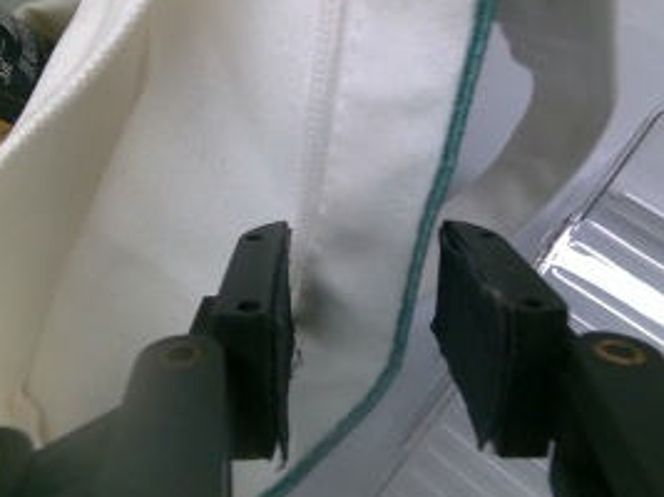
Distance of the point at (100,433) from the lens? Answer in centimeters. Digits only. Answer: 6.2
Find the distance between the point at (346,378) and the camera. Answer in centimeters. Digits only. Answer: 10.6
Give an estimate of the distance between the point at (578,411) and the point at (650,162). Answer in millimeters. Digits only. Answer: 175
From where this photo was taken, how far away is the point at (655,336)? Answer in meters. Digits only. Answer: 0.200
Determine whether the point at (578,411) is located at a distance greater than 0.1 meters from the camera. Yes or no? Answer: No
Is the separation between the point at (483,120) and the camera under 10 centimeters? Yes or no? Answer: No
